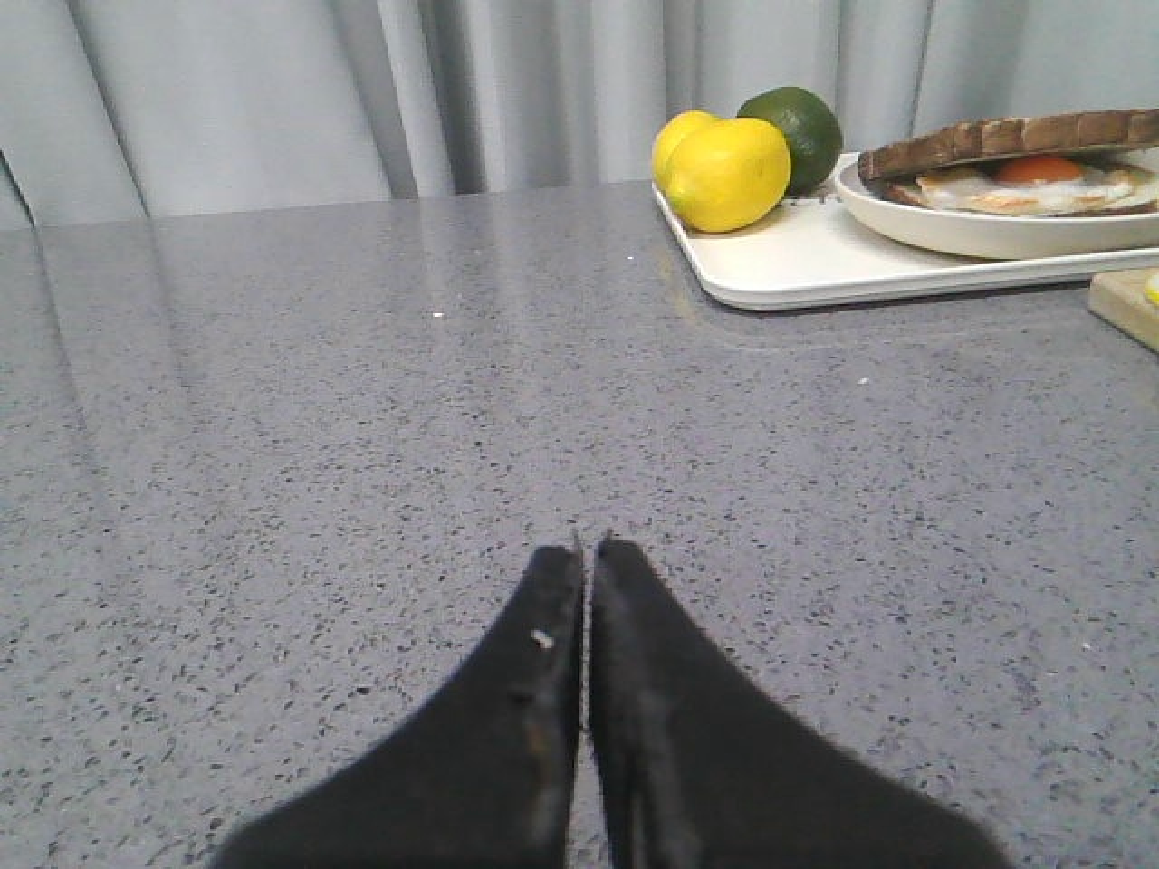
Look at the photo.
Prompt: In a left-right flipped copy of this picture, which side would the lemon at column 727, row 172 be on relative to the fried egg at column 1044, row 185, right or left?
Response: right

Prompt: If a detector's box for the fried egg at column 1044, row 185 landed squarely on the lemon, is the box displaced to the left or right of where it belongs?
Response: left

